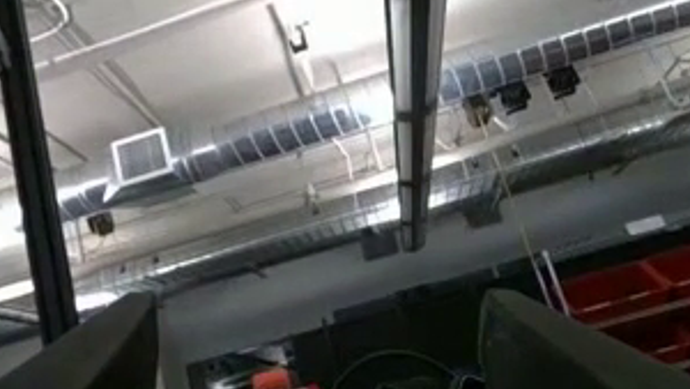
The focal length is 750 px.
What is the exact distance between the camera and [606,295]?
396.2 centimetres

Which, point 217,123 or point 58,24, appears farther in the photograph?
point 217,123

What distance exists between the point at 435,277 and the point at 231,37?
1976 mm

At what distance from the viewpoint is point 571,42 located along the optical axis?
3713 mm

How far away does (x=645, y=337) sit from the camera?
12.823 feet

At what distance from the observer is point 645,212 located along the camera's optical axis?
4.444 meters

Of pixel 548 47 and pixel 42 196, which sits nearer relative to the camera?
pixel 42 196

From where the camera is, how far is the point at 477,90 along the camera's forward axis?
3771mm

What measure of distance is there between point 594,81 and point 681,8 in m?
0.677

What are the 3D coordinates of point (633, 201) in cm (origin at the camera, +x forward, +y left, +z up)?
(447.0, -160.8, -3.8)

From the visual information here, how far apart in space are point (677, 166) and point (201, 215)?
2737 mm

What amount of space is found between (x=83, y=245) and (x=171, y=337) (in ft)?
2.459

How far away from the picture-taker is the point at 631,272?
3.982 meters

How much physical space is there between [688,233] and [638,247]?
27.7 centimetres

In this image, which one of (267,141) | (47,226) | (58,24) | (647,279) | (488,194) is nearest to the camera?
(47,226)

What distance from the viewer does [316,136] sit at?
3446 mm

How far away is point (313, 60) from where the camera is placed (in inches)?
132.53

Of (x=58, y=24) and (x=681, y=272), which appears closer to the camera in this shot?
(x=58, y=24)

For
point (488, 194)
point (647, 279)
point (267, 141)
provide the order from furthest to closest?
point (488, 194) → point (647, 279) → point (267, 141)

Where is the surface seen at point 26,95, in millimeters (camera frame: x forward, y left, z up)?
(802, 361, 112)

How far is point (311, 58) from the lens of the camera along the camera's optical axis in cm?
334.5

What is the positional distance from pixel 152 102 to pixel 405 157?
1162 mm

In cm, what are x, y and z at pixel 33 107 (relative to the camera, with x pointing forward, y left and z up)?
(80.3, 35.3, 9.9)
